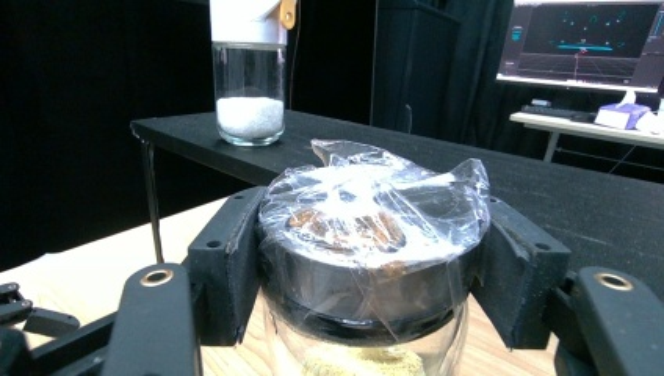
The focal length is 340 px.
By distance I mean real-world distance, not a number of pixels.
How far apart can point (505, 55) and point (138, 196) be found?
5.558 feet

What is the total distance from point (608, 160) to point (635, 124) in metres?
0.440

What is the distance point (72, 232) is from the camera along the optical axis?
1.140m

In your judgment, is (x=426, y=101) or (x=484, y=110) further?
(x=484, y=110)

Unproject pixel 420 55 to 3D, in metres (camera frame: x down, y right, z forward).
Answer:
(-0.615, 0.415, 1.579)

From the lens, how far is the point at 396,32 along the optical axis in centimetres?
148.2

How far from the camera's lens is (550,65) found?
4.915ft

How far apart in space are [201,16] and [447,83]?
1.384 metres

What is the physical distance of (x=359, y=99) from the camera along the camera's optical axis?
1.530m

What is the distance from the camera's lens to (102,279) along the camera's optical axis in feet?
1.473

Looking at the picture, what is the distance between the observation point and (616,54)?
137.2cm

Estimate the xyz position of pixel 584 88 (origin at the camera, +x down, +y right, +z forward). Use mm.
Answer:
(-427, 1090, 1451)

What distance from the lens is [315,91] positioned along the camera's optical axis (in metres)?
1.574

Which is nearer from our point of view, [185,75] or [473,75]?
[185,75]

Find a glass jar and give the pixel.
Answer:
[368, 312]

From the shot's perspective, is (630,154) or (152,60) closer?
(152,60)

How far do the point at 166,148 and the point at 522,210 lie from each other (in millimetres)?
299

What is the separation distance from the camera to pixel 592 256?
0.153 m

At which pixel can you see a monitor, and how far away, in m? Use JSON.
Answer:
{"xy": [583, 39], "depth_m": 1.417}
